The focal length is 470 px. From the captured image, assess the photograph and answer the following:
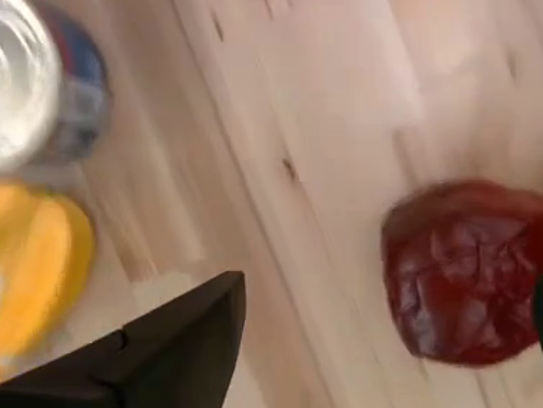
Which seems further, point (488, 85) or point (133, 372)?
point (488, 85)

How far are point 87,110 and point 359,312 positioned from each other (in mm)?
164

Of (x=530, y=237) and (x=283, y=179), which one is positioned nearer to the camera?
(x=530, y=237)

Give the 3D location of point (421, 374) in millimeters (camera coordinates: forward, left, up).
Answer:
(235, -78, -89)

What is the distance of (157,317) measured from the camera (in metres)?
0.083

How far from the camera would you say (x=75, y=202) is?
0.263 meters

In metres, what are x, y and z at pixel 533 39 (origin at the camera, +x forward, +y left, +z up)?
(0.206, -0.123, 0.078)

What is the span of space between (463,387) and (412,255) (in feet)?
0.346

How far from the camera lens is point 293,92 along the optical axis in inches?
9.16

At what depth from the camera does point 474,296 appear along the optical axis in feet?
0.526

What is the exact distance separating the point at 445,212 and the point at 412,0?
10.8cm

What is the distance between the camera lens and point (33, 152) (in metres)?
0.219

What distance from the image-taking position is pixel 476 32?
0.211 m

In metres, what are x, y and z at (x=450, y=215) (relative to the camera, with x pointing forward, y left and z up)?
(0.171, -0.068, -0.004)

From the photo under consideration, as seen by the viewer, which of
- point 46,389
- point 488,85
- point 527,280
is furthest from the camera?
point 488,85

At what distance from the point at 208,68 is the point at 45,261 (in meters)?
0.116

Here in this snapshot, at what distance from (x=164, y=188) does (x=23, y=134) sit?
0.065 metres

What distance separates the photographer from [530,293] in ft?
0.513

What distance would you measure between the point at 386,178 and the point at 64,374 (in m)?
0.186

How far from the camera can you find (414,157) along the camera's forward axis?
224 mm

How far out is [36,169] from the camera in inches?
10.45

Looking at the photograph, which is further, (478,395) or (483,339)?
(478,395)

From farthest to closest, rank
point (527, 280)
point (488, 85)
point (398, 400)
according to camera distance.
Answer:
point (398, 400) → point (488, 85) → point (527, 280)
